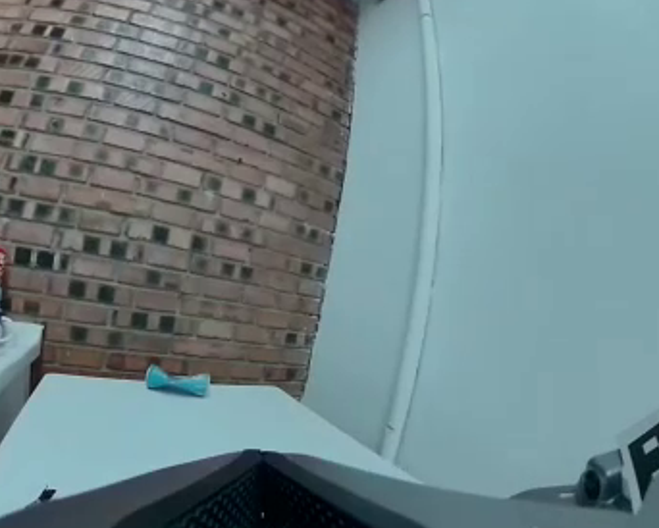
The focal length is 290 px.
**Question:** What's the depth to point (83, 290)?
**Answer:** It's 56.4 cm away.

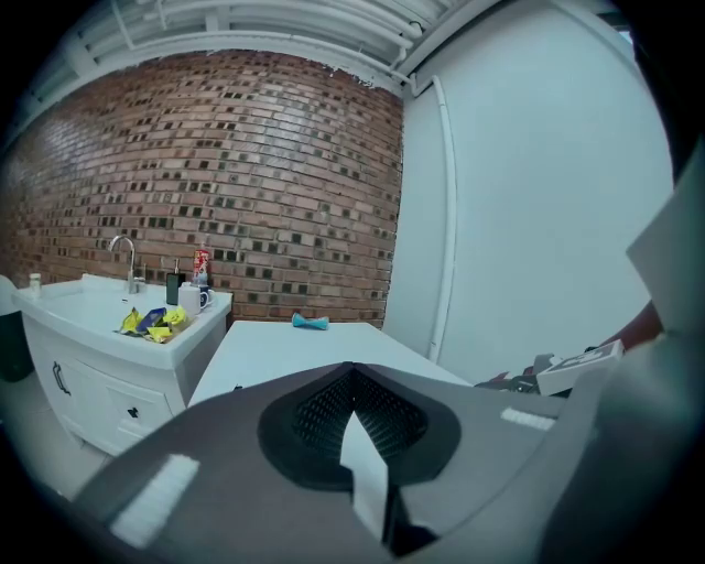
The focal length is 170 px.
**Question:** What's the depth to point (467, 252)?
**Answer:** It's 56.7 cm away.

